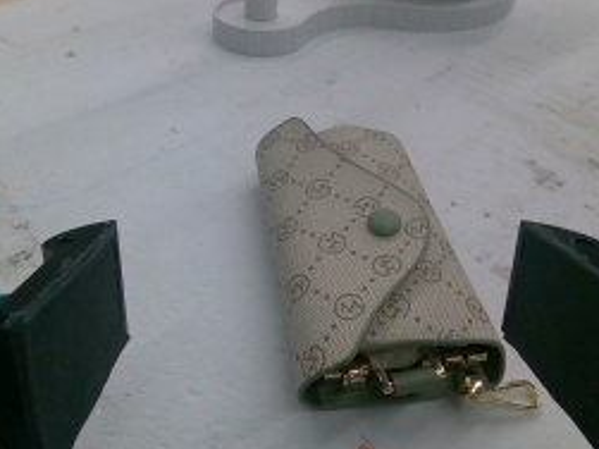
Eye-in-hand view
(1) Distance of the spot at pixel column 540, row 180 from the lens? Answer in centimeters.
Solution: 24.0 cm
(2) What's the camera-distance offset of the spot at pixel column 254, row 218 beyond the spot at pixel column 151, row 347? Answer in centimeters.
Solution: 4.8 cm
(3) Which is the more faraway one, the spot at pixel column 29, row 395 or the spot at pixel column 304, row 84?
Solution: The spot at pixel column 304, row 84
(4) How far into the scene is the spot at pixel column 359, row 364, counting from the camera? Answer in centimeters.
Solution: 14.2 cm
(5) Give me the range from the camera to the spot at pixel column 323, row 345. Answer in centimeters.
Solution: 13.7 cm
